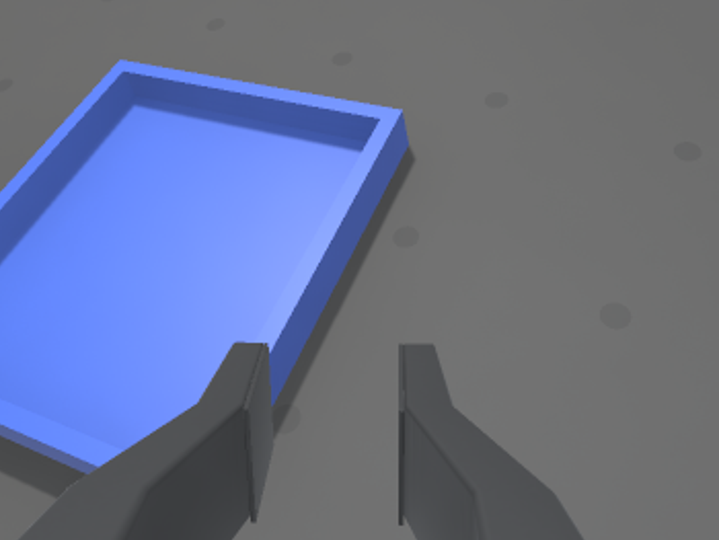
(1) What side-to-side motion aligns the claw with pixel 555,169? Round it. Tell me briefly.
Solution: From here, 2 inches right.
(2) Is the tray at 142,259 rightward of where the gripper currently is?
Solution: no
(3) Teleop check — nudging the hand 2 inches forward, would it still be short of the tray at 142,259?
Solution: yes
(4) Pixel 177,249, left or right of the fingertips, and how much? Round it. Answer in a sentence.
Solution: It comes to 2 inches left.
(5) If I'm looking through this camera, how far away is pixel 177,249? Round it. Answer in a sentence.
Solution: That's 9 inches.
